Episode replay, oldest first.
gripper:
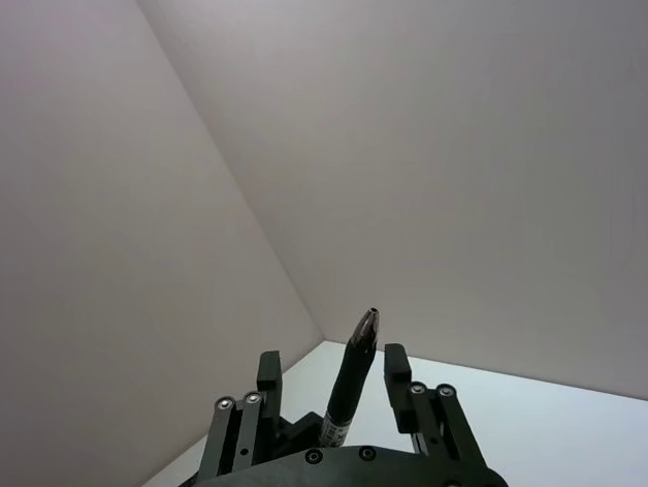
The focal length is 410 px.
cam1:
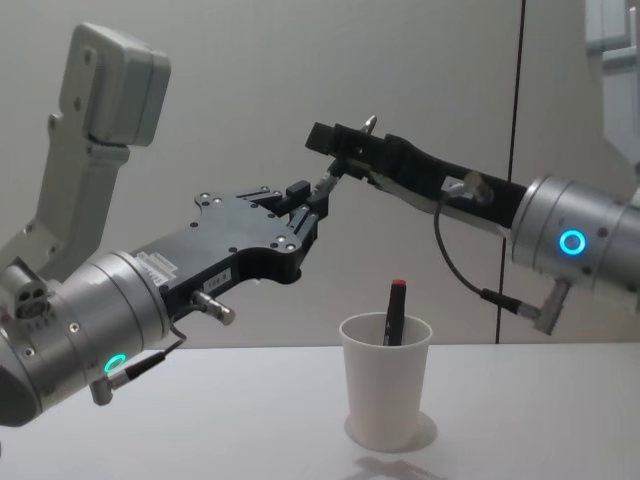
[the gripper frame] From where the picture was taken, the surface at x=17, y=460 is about 71.0 centimeters away.
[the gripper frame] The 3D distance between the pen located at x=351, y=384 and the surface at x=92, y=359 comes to 77.6 centimeters.
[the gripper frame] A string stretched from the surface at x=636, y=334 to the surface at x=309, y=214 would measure 52.2 centimeters.
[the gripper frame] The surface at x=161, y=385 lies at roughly 84.1 centimeters from the camera.
